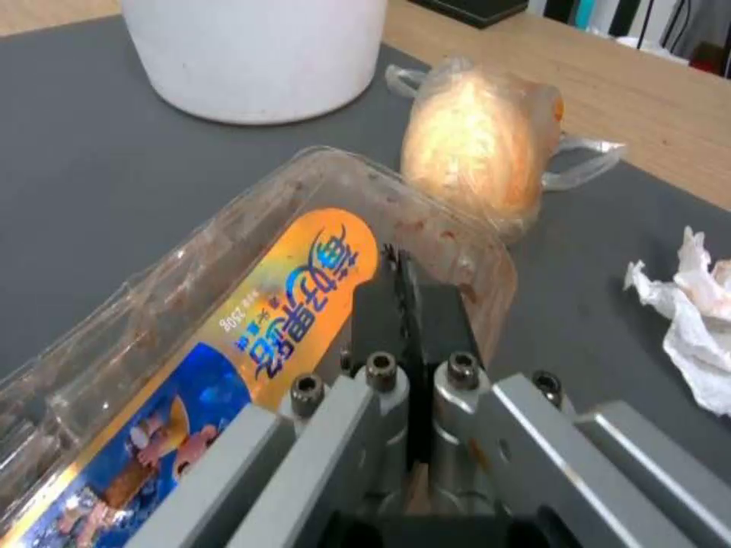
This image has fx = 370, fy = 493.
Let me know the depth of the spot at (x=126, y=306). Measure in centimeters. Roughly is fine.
16 cm from the camera.

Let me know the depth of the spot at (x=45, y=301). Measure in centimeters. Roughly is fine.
16 cm from the camera.

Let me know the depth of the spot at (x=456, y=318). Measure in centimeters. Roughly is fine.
11 cm from the camera.

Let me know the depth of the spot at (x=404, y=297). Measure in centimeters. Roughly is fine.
12 cm from the camera.

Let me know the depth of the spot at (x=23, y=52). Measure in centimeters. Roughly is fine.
30 cm from the camera.

